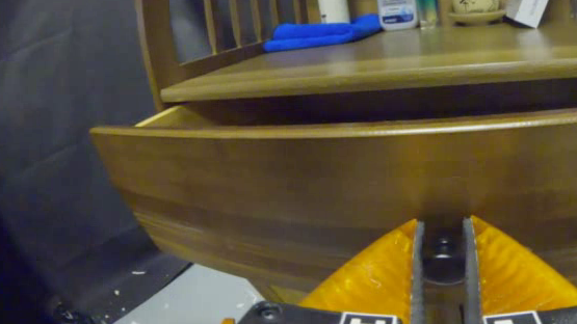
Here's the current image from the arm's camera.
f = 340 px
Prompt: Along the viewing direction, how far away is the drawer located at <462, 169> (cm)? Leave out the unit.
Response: 12.9

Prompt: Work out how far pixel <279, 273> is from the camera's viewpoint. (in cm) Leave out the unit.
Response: 22.7

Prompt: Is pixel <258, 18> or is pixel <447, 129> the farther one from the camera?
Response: pixel <258, 18>

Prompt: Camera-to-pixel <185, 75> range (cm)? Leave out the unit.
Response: 33.0

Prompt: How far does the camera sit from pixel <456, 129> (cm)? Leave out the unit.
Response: 12.1

